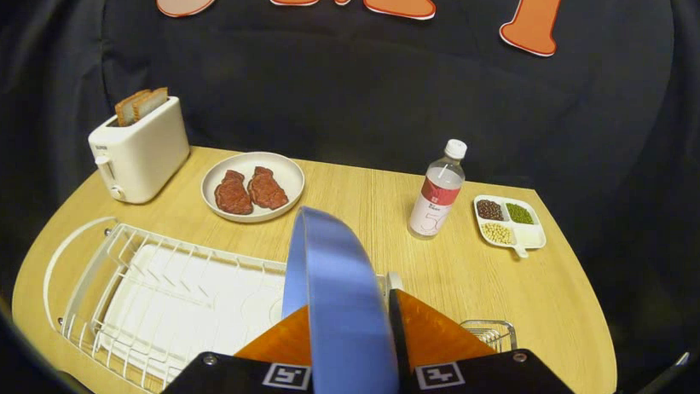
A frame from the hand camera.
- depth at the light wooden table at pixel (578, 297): 34 centimetres
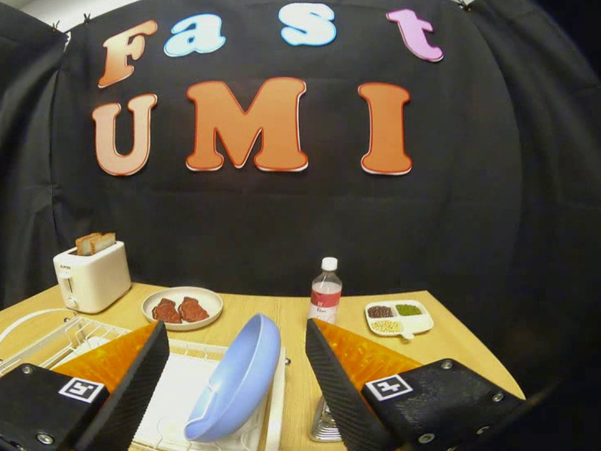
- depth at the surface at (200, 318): 51 centimetres
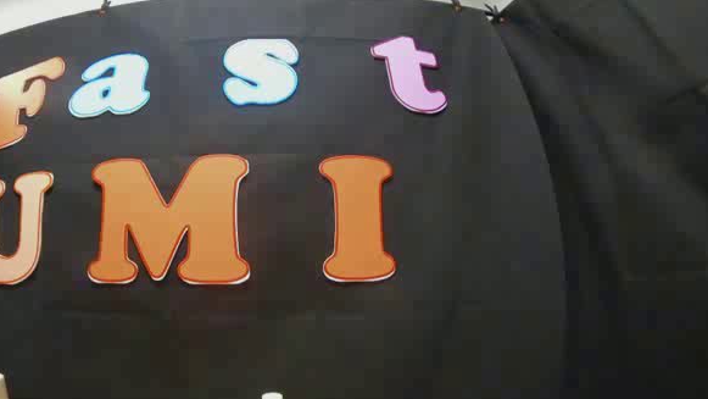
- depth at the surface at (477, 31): 106 centimetres
